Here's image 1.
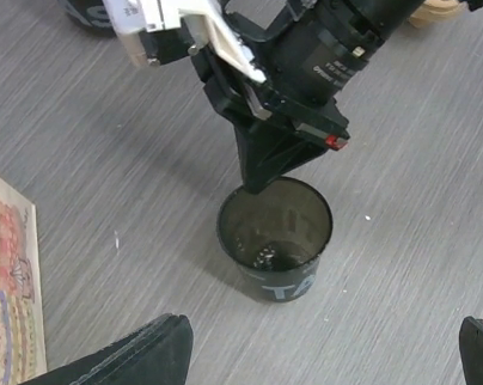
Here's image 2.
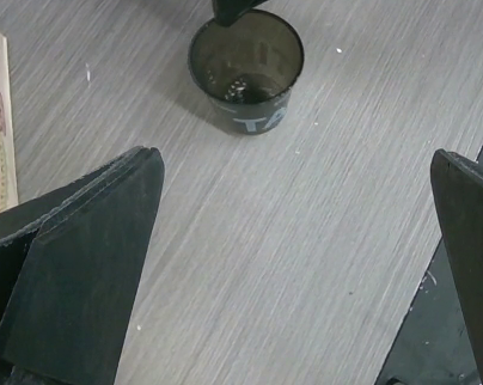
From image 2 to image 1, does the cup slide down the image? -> yes
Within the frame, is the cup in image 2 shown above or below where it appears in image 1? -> above
